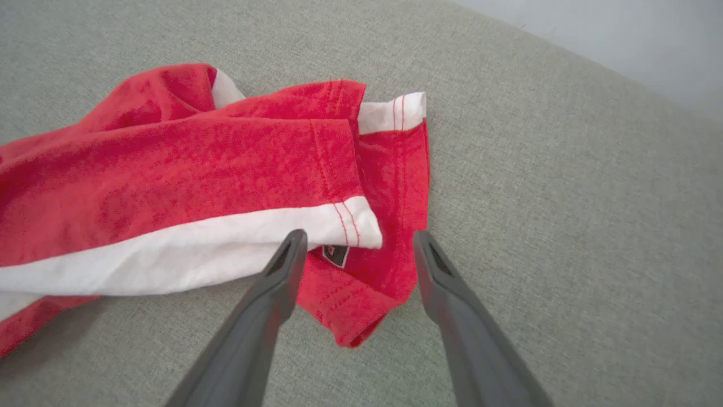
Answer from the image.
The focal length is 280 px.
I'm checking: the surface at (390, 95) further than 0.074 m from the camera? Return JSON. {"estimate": true}
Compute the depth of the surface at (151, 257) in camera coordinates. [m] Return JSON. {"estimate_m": 0.131}
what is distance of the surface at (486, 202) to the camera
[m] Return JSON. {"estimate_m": 0.146}
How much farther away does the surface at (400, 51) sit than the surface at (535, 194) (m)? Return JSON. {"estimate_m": 0.042}
